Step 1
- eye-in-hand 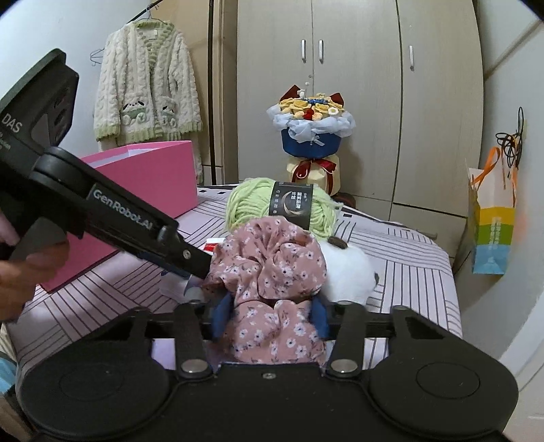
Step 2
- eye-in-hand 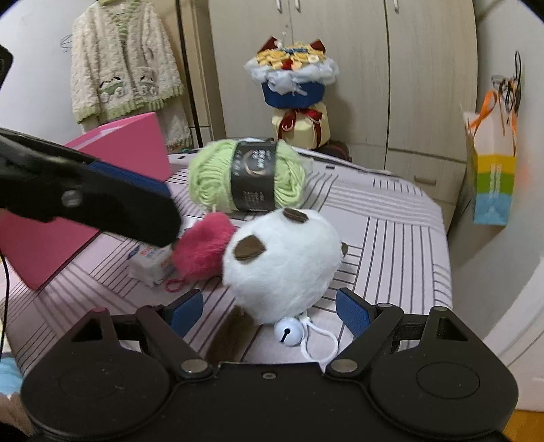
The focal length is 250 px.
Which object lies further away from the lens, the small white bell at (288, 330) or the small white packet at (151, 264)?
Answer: the small white packet
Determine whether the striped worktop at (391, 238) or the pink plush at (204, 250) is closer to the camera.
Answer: the pink plush
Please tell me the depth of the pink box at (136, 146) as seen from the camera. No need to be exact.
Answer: approx. 310mm
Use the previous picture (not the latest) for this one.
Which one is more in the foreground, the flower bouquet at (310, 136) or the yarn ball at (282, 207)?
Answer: the yarn ball
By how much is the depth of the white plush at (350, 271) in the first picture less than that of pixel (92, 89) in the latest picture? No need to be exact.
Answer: 578mm
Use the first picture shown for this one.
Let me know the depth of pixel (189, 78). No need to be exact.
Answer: approx. 1064mm
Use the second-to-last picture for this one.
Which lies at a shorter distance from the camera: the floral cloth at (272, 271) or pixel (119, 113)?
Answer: the floral cloth at (272, 271)
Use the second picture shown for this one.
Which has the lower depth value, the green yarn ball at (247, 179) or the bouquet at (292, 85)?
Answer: the green yarn ball
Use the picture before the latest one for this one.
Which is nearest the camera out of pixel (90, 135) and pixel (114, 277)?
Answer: pixel (114, 277)
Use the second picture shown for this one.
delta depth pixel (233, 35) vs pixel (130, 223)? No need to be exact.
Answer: approx. 728mm
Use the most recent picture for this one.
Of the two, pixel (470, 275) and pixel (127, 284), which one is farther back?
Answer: pixel (470, 275)
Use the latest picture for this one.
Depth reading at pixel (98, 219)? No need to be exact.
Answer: approx. 63mm
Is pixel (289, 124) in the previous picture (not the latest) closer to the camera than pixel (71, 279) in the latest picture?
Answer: no
